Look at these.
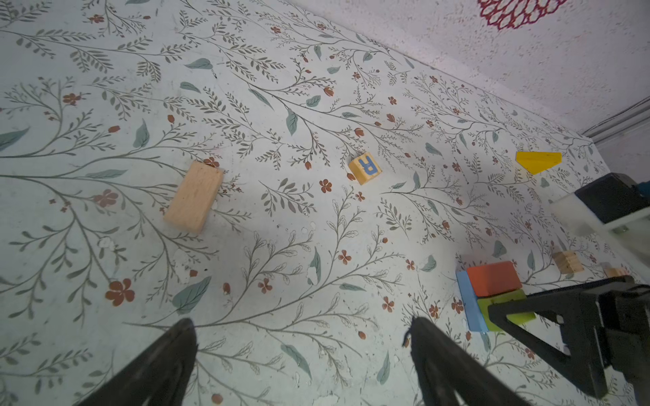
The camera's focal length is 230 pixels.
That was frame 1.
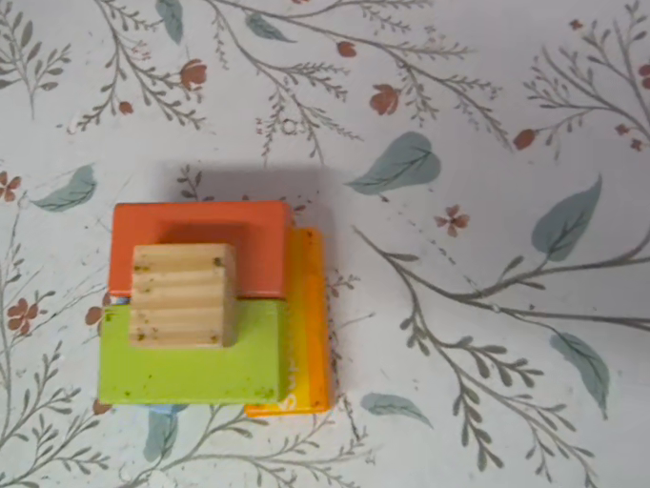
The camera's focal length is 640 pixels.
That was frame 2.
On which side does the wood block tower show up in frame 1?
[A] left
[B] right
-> [B]
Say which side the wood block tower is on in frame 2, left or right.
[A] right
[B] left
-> [B]
